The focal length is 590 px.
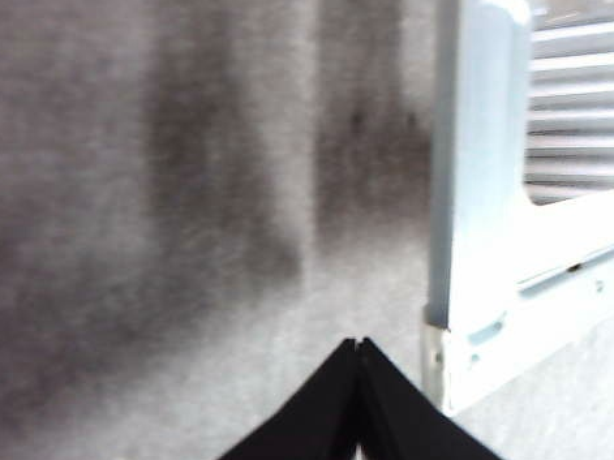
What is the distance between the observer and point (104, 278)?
0.377 feet

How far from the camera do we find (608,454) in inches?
14.87

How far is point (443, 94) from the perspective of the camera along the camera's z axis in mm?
112

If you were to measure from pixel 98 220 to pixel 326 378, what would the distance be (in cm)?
5.1

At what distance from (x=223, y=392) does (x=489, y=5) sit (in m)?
0.102

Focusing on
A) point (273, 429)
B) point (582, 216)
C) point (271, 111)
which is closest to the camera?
point (273, 429)

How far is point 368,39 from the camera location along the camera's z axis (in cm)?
15.3

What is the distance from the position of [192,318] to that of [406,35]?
95mm

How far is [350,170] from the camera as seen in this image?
156 millimetres

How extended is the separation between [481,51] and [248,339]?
0.270ft

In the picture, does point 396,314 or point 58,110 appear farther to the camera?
point 396,314

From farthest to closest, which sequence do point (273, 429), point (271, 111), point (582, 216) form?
point (582, 216), point (271, 111), point (273, 429)

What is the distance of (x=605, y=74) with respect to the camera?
256mm

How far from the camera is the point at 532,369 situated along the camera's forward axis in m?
0.266

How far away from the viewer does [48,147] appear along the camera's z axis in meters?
0.105

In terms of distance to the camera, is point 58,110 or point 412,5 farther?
point 412,5

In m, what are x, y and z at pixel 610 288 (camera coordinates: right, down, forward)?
(0.095, 0.018, 0.179)

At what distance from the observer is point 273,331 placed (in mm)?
147

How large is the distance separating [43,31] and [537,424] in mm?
269

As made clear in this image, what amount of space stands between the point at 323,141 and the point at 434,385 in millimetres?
65

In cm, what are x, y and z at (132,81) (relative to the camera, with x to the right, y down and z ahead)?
(-3.2, -2.7, 11.3)

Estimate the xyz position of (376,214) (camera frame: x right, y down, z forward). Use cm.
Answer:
(2.0, -0.4, 16.6)
